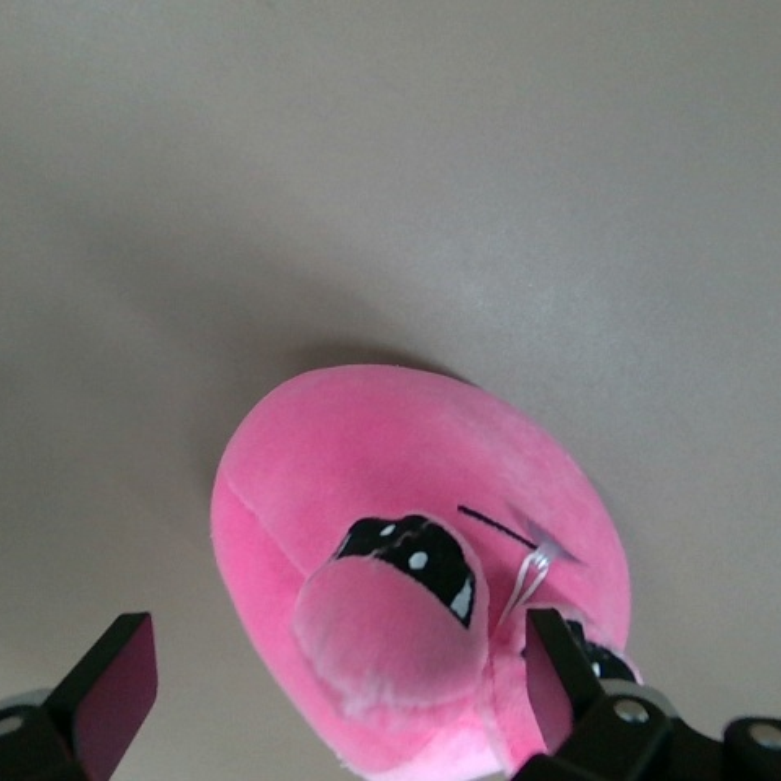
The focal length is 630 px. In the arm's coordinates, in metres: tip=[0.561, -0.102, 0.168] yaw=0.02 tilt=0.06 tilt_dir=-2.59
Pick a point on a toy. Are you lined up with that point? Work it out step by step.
Toy: pixel (355, 602)
Going straight down, the gripper lands at: (350, 579)
Error right in the image ≈ 0.002 m
Error up in the image ≈ -0.005 m
Image right, in the arm's axes = (cos(yaw), sin(yaw)) = (cos(0.02), sin(0.02)) = (1.000, 0.020)
Image up, in the arm's axes = (-sin(yaw), cos(yaw)) = (-0.020, 1.000)
Move = error right * image right + error up * image up = 0.002 * (1.000, 0.020) + (-0.005) * (-0.020, 1.000) = (0.002, -0.005) m
Goal = tip + move = (0.561, -0.102) + (0.002, -0.005) = (0.563, -0.107) m
Distance to move = sqrt(0.002^2 + (-0.005)^2) = 0.005 m
Lined up (within 0.02 m)? 0.005 < 0.02, so yes
